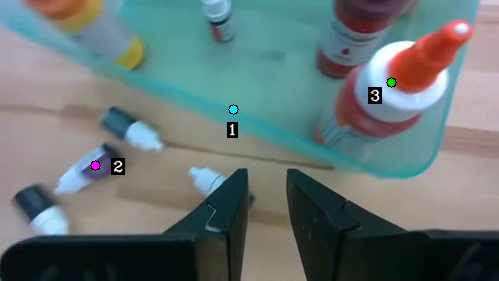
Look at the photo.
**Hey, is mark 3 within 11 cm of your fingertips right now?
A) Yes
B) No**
A) Yes

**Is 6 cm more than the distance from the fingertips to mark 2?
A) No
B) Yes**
A) No

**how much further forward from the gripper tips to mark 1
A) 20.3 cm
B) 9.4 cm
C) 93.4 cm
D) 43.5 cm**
B) 9.4 cm

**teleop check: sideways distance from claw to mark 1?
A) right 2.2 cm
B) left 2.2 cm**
B) left 2.2 cm

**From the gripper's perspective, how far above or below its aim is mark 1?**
up 0.9 cm

